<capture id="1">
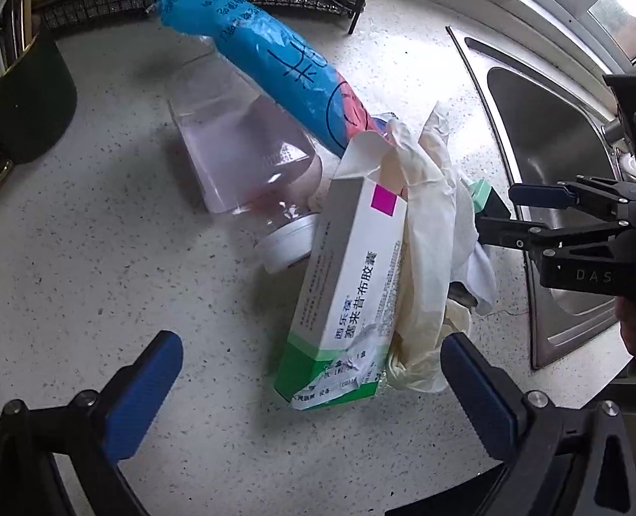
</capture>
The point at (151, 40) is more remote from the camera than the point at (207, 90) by 3.6 cm.
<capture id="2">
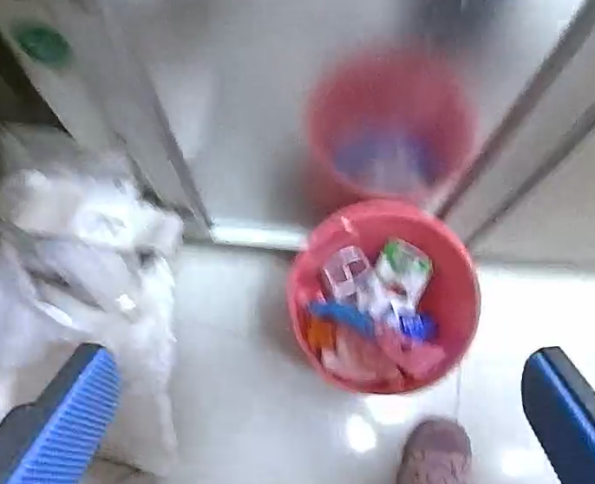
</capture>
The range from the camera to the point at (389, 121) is 43.9 cm.
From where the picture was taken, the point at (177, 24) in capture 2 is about 33.2 cm away.
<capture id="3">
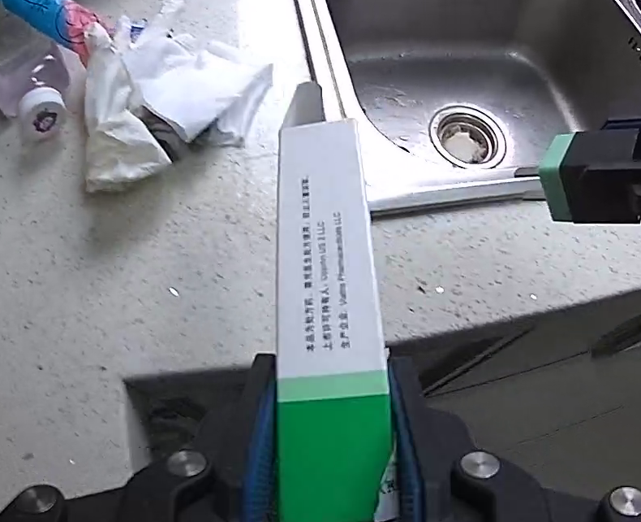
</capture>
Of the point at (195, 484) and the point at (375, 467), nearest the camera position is the point at (195, 484).
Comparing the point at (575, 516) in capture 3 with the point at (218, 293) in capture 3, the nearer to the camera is the point at (575, 516) in capture 3.
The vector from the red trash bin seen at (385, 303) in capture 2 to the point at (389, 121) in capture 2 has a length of 28.5 cm.
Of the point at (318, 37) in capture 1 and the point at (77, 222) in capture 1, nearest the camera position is the point at (77, 222) in capture 1.
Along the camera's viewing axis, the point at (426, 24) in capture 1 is 31.6 cm out.
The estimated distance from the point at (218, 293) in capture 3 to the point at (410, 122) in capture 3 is 42.3 cm.
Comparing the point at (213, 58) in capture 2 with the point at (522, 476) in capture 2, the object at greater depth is the point at (522, 476) in capture 2.
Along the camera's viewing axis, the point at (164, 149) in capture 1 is 20.4 cm out.
